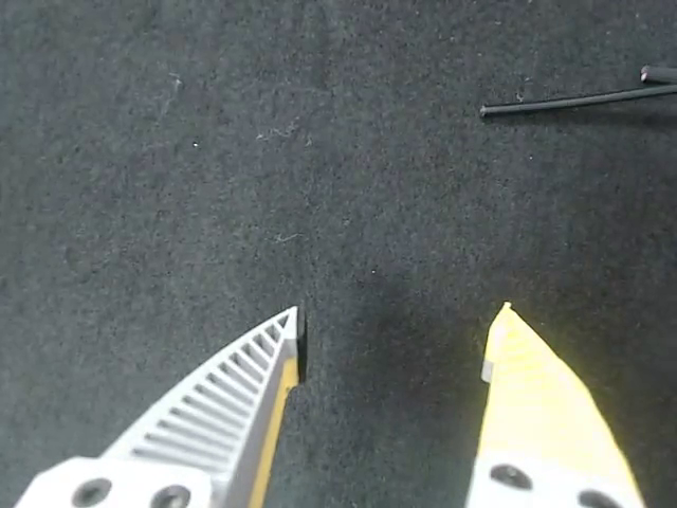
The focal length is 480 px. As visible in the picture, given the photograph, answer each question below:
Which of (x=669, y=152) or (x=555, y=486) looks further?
(x=669, y=152)

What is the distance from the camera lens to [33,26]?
0.177 meters

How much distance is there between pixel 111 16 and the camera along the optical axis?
0.575 feet

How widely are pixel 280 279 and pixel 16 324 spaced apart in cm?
9.3

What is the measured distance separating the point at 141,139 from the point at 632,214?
0.545ft

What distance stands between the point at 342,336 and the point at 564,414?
7.8cm

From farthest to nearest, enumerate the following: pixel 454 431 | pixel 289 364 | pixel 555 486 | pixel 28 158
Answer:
pixel 28 158 → pixel 454 431 → pixel 289 364 → pixel 555 486

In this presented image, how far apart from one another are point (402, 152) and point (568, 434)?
10.3 cm

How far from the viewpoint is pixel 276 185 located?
16.5 centimetres

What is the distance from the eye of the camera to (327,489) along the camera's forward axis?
153 mm

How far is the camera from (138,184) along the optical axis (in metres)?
0.168

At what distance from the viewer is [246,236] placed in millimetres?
164

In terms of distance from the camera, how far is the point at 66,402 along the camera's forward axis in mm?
162

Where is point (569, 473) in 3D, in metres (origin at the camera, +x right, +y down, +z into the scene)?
(0.038, 0.035, 0.075)

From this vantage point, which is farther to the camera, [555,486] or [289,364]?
[289,364]

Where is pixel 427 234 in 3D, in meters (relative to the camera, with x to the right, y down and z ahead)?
(0.033, -0.005, 0.159)

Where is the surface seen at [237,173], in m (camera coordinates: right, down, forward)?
(-0.031, -0.026, 0.166)

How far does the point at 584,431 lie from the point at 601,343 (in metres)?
0.078

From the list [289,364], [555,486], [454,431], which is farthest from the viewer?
[454,431]

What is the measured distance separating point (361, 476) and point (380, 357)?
38 millimetres

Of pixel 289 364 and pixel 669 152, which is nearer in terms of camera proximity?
pixel 289 364

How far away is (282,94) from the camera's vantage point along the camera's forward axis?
0.168 m

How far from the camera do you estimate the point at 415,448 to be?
0.152 m
